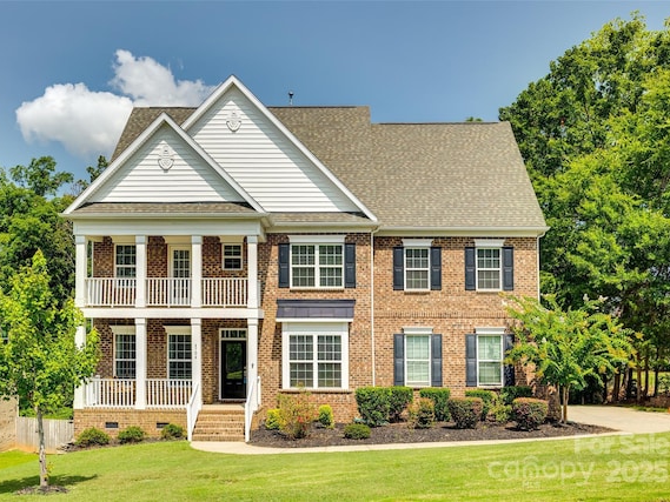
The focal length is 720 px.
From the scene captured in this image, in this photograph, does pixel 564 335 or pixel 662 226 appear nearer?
pixel 564 335

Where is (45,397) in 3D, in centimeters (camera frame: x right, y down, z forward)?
(-614, 312, 1505)

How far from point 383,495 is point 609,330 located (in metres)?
12.9

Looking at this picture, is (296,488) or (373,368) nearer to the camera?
(296,488)

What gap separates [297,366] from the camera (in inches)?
962

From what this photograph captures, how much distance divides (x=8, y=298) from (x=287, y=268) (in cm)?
1119

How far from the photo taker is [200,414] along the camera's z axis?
22.4 metres

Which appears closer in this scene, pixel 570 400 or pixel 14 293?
pixel 14 293

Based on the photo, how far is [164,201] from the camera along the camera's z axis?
23272mm

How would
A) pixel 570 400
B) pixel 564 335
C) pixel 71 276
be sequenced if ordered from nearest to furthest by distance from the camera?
pixel 564 335 → pixel 570 400 → pixel 71 276

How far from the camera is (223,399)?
25.2m

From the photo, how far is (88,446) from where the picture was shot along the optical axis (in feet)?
71.1

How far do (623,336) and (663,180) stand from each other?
10256 mm

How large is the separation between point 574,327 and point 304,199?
386 inches

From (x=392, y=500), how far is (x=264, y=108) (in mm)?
15866

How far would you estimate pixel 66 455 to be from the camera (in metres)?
20.2

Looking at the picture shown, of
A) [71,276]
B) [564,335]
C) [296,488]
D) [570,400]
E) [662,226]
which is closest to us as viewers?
[296,488]

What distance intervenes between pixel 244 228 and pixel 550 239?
53.7 feet

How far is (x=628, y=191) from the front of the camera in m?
30.7

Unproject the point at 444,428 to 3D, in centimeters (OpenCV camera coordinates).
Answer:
(340, 552, 2230)

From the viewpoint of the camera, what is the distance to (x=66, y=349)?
15.4 m

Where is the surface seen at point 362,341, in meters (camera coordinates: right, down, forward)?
(0.94, 3.13, 24.79)

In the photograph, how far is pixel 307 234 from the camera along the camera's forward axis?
25.0 metres
